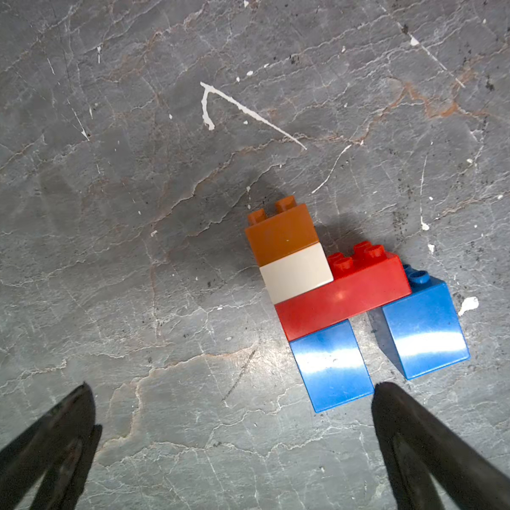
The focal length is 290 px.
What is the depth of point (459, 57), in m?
0.151
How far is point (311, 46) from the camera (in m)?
0.155
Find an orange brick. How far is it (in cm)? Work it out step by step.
Location: (281, 233)
Edges: (249, 242), (310, 216)
Apparent span = √((310 - 249)² + (242 - 216)²) = 66 px
True span ≈ 3.1 cm
Depth = focal length × true span / apparent span = 290 × 3.1 / 66 = 13.6 cm
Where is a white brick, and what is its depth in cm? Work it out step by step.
Location: (296, 273)
Edges: (265, 286), (327, 261)
Apparent span = √((327 - 265)² + (286 - 261)²) = 67 px
True span ≈ 3.1 cm
Depth = focal length × true span / apparent span = 290 × 3.1 / 67 = 13.4 cm
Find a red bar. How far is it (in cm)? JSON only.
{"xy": [344, 296], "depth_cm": 13.7}
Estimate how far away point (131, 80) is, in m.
0.164
